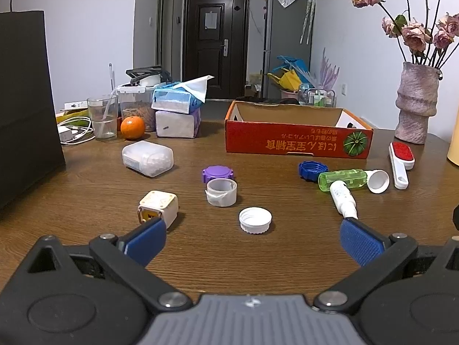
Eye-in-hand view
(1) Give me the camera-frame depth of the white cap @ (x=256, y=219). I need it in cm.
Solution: 34.1
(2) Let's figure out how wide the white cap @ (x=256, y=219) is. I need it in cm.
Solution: 4.0
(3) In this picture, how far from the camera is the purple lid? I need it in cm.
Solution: 45.3
